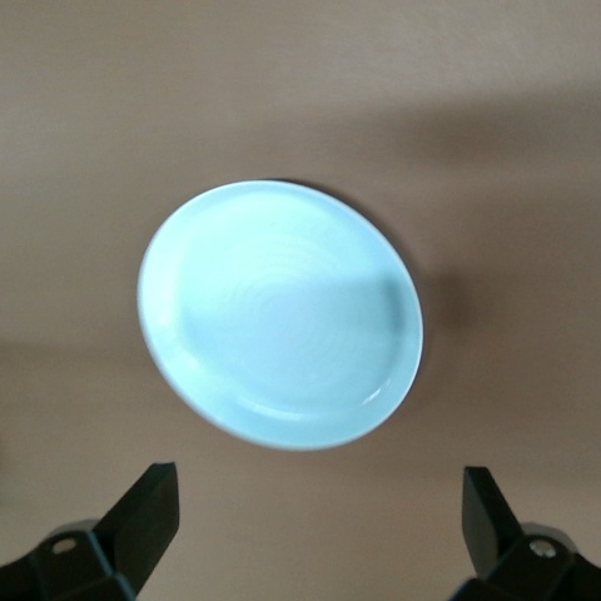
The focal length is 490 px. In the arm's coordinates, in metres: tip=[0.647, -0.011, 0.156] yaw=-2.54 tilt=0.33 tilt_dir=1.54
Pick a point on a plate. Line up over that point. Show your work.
Plate: pixel (282, 313)
Going straight down, the gripper lands at: (386, 307)
Gap right in the image ≈ -0.069 m
Gap up in the image ≈ -0.011 m
Image right, in the arm's axes = (cos(yaw), sin(yaw)) = (cos(-2.54), sin(-2.54)) = (-0.824, -0.566)
Image up, in the arm's axes = (-sin(yaw), cos(yaw)) = (0.566, -0.824)
Move = gap right × image right + gap up × image up = -0.069 × (-0.824, -0.566) + (-0.011) × (0.566, -0.824) = (0.051, 0.048) m
Goal = tip + move = (0.647, -0.011) + (0.051, 0.048) = (0.698, 0.037) m
Length of the move = √(0.051² + 0.048²) = 0.070 m
Lined up before moving (within 0.02 m)? 0.070 ≥ 0.02, so no
